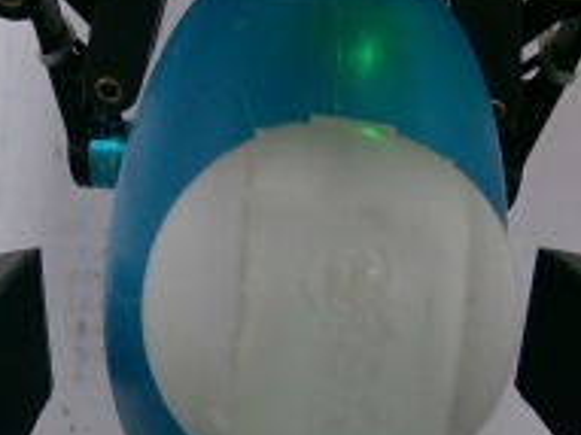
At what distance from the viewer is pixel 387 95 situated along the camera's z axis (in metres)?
0.09

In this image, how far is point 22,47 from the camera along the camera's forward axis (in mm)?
286

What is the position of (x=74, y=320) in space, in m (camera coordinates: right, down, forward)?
(-0.094, 0.045, 0.277)

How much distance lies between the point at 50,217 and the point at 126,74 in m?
0.18

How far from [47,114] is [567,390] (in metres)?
0.25

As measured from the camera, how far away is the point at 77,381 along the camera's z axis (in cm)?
27.5

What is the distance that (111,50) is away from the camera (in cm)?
12.0

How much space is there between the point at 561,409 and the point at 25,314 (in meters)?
0.08

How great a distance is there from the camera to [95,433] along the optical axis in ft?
0.90

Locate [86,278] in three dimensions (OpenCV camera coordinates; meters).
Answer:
(-0.089, 0.026, 0.279)

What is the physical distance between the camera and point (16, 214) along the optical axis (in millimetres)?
279

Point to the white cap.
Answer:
[345, 366]

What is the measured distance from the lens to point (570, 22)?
0.12m

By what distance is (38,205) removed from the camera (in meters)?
0.28
